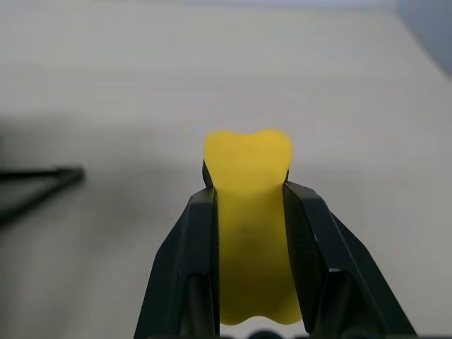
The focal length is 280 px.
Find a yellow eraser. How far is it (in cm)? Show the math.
Position in the image: (249, 212)
Opposite edges: (247, 134), (256, 315)
Apparent size = √((256 − 247)² + (315 − 134)²) = 181 px
Real size ≈ 6.0 cm
Depth = focal length × real size / apparent size = 280 × 6.0 / 181 = 9.3 cm
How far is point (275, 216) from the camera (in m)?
0.09
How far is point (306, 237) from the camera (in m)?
0.07
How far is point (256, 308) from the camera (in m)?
0.09
